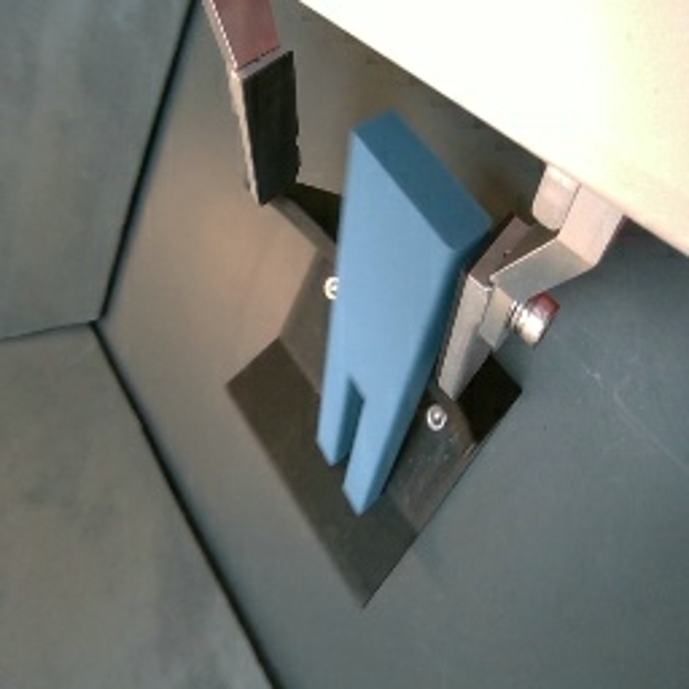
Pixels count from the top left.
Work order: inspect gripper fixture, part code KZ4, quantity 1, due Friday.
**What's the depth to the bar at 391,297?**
About 12.4 cm

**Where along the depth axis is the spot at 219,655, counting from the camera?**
About 29.3 cm

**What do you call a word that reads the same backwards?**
A palindrome

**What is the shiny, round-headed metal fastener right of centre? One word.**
Screw

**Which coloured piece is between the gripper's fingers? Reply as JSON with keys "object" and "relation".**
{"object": "blue slotted piece", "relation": "between the gripper's fingers"}

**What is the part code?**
KZ4

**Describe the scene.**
A blue, tapered piece with a slot at its narrow end sits between two gripper fingers. Below it is a dark, angular shape with small round screw-like details, set against a grey surface. A pale, bright panel fills the upper right corner.

